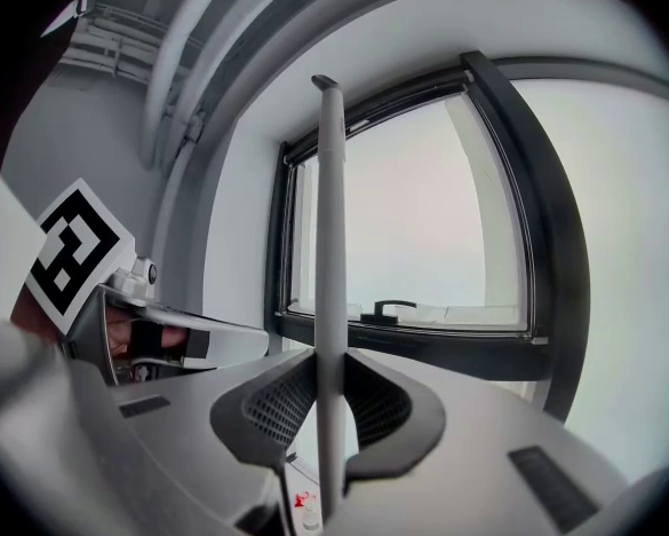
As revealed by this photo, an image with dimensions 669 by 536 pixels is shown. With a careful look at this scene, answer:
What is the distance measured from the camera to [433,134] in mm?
436

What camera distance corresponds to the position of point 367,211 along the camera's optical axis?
0.572 metres

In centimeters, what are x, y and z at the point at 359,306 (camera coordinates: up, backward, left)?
(-12.8, -56.4, -8.4)

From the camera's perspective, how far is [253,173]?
670 millimetres

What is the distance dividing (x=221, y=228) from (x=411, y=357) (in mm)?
734

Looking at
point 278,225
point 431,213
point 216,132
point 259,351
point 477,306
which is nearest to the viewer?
point 259,351

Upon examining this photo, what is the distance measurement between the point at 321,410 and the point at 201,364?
0.086m

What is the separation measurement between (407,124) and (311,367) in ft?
2.478

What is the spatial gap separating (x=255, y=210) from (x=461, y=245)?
75.7cm

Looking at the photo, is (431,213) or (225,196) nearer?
(431,213)

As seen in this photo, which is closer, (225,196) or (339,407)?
(339,407)

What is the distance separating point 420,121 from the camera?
46.2cm

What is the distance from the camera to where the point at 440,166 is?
16.84 inches

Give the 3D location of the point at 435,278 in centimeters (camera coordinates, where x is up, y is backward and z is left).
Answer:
(-3.0, -42.9, -27.2)

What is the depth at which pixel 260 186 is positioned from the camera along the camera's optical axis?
70.1 centimetres

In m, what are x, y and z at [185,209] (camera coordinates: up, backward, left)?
(0.472, -1.089, 1.191)

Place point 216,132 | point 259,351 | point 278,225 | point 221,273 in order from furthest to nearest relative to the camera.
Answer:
point 216,132, point 278,225, point 221,273, point 259,351

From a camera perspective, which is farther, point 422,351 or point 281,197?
point 281,197

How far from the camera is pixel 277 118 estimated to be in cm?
61.8

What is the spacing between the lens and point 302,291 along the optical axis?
2.418ft

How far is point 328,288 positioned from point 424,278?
429 millimetres

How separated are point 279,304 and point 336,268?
0.641m

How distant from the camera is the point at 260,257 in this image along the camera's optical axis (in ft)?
2.285
